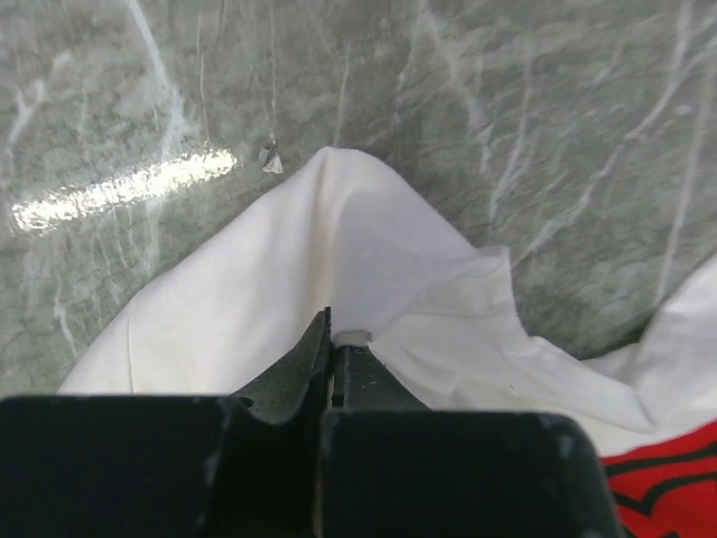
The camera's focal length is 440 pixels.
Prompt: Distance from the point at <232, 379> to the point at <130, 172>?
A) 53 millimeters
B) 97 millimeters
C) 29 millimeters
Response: B

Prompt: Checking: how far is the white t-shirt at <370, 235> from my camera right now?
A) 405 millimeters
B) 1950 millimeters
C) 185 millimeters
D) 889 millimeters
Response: C

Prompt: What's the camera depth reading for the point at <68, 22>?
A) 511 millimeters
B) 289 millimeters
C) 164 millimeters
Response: C

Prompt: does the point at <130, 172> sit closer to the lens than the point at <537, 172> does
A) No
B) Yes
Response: B

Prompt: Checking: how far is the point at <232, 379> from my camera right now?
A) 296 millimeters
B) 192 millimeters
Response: B

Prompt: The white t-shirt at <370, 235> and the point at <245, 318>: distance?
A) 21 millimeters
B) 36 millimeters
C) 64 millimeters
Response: C

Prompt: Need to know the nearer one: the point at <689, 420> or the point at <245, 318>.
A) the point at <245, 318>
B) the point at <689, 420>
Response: A

